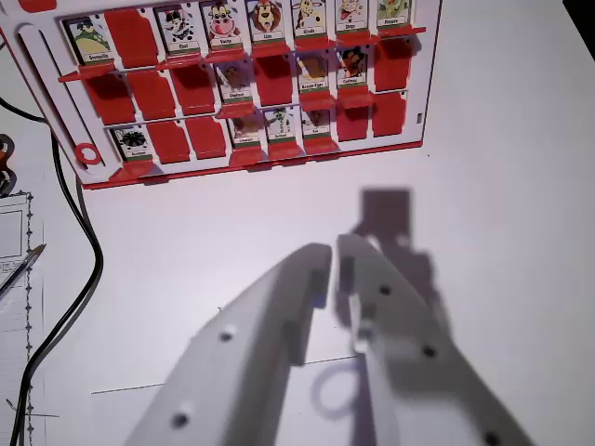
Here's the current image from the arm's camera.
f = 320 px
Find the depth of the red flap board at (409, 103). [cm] 27.3 cm.
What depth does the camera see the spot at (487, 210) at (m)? 0.291 m.
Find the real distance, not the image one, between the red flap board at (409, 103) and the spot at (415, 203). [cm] 8.7 cm.
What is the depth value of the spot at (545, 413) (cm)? 25.5 cm.
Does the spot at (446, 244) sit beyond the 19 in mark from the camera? Nope.
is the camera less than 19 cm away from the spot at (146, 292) Nope.
